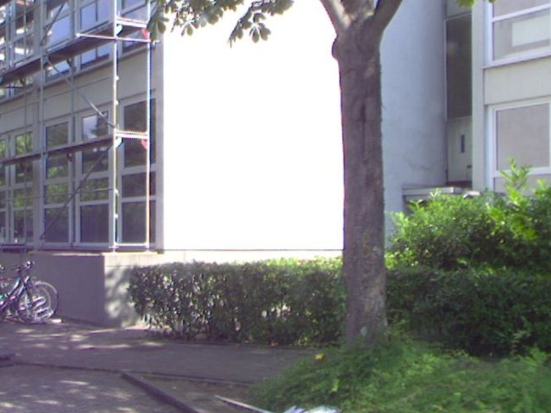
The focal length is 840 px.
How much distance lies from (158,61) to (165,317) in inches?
205

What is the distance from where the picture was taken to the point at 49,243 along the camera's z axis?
63.2 ft

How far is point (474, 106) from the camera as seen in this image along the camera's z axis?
19.0 metres

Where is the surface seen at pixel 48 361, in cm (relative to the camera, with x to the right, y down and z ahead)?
(-299, 197, 1065)

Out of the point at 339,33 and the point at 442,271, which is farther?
the point at 442,271

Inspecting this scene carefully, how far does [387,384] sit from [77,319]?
390 inches

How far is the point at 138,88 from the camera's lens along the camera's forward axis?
53.4 feet

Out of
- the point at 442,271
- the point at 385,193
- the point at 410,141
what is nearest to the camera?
the point at 385,193

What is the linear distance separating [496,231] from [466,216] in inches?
18.2

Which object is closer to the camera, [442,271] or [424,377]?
[424,377]

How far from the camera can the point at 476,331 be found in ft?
37.4

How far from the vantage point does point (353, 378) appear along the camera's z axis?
272 inches

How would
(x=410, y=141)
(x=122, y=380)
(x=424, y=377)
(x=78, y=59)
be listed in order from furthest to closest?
1. (x=410, y=141)
2. (x=78, y=59)
3. (x=122, y=380)
4. (x=424, y=377)

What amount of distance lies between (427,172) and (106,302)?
8861 millimetres

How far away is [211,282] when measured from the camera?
12.5 metres

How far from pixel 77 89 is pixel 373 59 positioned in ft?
33.4

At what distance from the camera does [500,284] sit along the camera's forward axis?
11001mm

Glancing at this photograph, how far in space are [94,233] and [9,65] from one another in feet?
20.3

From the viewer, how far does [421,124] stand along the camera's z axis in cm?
2015

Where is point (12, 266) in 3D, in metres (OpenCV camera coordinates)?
(-5.87, 1.28, 17.97)

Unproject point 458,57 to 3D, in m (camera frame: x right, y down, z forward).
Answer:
(4.58, -3.69, 23.07)

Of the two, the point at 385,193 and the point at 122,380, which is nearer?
the point at 385,193

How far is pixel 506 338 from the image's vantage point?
35.6 ft
